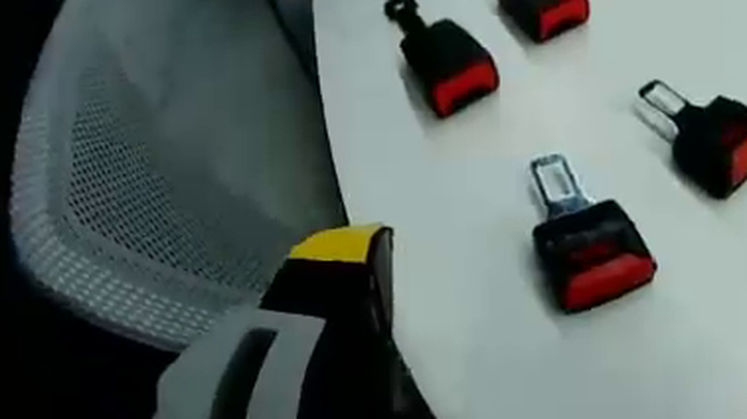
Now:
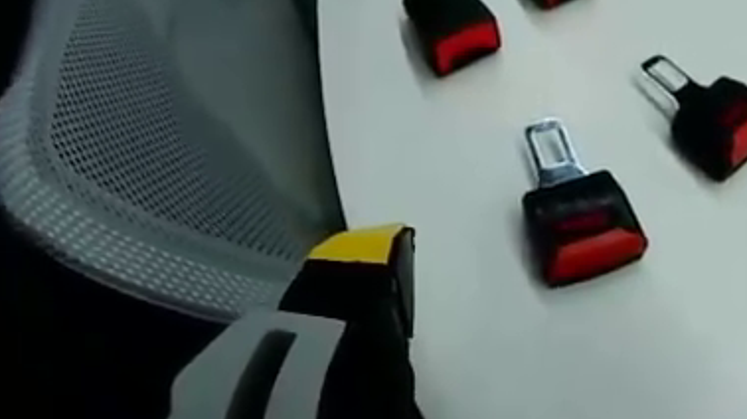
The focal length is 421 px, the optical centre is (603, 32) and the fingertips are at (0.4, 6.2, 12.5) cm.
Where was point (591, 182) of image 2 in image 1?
[598, 212]
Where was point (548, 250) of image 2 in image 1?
[561, 279]
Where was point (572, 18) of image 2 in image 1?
[566, 50]
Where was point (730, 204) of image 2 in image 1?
[734, 222]
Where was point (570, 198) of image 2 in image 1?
[578, 228]
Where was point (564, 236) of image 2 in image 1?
[575, 265]
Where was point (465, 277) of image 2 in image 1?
[482, 308]
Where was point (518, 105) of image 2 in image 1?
[521, 141]
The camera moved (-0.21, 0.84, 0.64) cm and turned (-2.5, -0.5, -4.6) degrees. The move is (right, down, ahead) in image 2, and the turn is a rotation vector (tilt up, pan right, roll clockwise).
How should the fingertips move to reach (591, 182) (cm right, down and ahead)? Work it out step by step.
In image 1: (598, 212)
Lens distortion: small
Without the rotation = (598, 212) rotated by (2.5, 0.5, 4.6) degrees = (588, 190)
Shift in y = 190 - 182 = 8 px, too small to triangulate
Depth by eye ≈ 19.0 cm
Right of the camera ≈ -0.5 cm
Down from the camera ≈ 7.1 cm
Offset = (right, down, depth) - fingertips = (-0.5, 7.1, 19.0) - (0.4, 6.2, 12.5) = (-0.9, 0.9, 6.5) cm
Would the fingertips close on that exact spot? no
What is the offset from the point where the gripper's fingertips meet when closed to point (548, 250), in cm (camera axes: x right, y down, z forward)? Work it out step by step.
In image 1: (561, 279)
Lens distortion: too large to triangulate
Depth by eye ≈ 16.8 cm
Right of the camera ≈ -2.4 cm
Down from the camera ≈ 9.7 cm
Offset = (right, down, depth) - fingertips = (-2.4, 9.7, 16.8) - (0.4, 6.2, 12.5) = (-2.8, 3.5, 4.3) cm
Would the fingertips close on that exact spot? no
